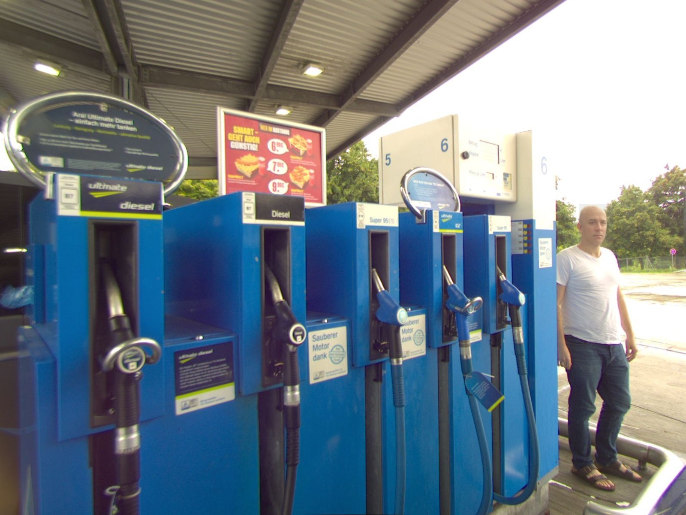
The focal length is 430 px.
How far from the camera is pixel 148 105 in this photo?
105cm

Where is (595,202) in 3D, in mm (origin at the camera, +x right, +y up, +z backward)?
(1714, 357, -2817)

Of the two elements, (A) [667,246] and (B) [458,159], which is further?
(A) [667,246]

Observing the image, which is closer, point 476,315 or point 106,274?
point 106,274

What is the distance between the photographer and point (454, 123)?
1.84 meters

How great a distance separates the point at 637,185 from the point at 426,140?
58.4 m

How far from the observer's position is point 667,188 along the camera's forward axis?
158 feet

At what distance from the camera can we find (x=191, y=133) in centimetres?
105

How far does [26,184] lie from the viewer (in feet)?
6.57

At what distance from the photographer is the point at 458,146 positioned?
1.94 meters

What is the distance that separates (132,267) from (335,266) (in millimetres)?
1016

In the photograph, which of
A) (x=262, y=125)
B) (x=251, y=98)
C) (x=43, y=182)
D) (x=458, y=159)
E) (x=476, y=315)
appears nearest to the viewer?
(x=262, y=125)

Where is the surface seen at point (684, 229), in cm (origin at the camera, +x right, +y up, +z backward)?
(4033, 320, -4872)

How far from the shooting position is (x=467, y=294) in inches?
611

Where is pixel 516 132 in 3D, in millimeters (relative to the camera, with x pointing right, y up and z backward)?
(859, 593, -2062)

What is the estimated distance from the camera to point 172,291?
2301mm

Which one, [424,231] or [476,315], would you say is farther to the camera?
[476,315]

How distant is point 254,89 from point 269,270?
72cm

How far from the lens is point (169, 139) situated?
1.04 meters

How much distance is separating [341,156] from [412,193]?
304 mm

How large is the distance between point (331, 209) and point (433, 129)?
632 mm

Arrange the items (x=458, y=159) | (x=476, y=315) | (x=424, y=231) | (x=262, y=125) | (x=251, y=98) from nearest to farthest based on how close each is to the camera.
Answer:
(x=262, y=125) < (x=251, y=98) < (x=424, y=231) < (x=458, y=159) < (x=476, y=315)

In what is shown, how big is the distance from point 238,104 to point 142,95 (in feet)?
1.46
